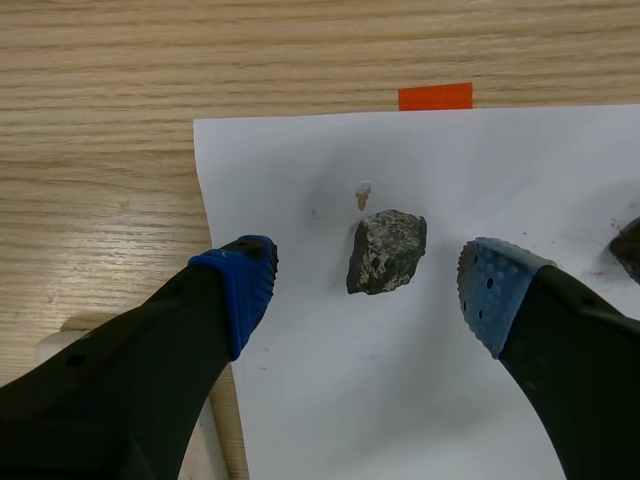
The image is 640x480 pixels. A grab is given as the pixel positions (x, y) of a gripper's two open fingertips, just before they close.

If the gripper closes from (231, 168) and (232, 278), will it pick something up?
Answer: No

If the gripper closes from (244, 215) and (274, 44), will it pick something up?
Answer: No

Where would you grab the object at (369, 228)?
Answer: [[309, 258], [462, 245]]

